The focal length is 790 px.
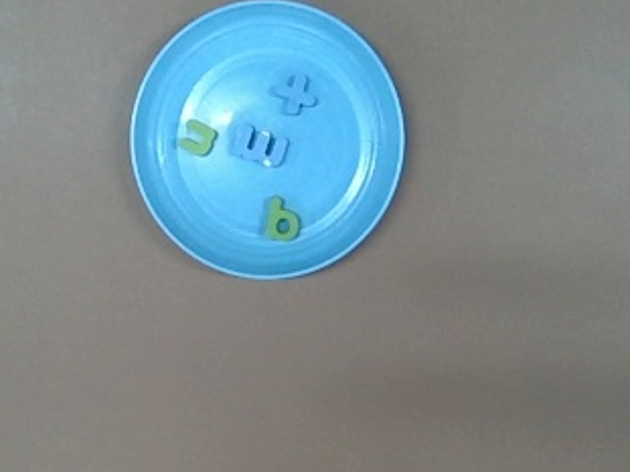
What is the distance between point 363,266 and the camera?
0.620 m

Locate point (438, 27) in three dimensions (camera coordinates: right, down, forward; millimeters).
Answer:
(90, -153, 606)

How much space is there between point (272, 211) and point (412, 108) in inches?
5.14

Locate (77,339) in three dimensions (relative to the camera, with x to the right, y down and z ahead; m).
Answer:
(-0.190, 0.083, 0.615)

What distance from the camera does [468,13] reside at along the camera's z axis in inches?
23.87

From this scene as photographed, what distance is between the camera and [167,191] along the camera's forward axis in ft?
1.948

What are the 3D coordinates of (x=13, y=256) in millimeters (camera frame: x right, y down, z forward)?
(-237, 16, 607)

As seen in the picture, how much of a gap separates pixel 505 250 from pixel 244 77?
24.0 centimetres

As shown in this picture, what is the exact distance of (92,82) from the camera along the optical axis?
1.964ft

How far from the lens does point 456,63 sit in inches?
23.97

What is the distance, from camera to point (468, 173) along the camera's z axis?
2.023 ft

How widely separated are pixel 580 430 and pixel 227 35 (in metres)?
0.417

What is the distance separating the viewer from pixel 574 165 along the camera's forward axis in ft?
2.033

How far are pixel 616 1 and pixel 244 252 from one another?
33.2cm

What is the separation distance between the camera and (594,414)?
0.639 metres

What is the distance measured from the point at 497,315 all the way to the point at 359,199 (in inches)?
5.72

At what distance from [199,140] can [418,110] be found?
0.166 m

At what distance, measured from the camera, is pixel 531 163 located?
0.618 metres
